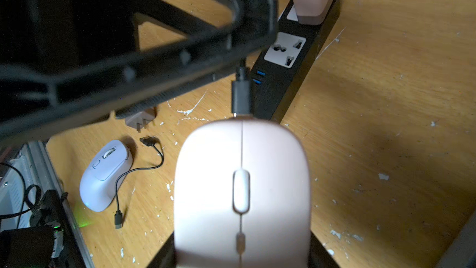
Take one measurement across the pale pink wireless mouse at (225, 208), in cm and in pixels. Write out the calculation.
Actual size ≈ 5.1 cm
Endpoints: (174, 208), (310, 208)
Size in pixels = 310 - 174 = 136 px
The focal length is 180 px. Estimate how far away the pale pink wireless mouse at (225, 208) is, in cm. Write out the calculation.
Depth = focal length · actual size / size in pixels = 180 · 5.1 / 136 = 6.7 cm
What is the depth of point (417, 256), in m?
0.14
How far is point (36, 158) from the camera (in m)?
0.43
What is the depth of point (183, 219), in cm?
7.0
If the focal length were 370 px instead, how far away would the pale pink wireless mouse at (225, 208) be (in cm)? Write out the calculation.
Depth = focal length · actual size / size in pixels = 370 · 5.1 / 136 = 13.9 cm
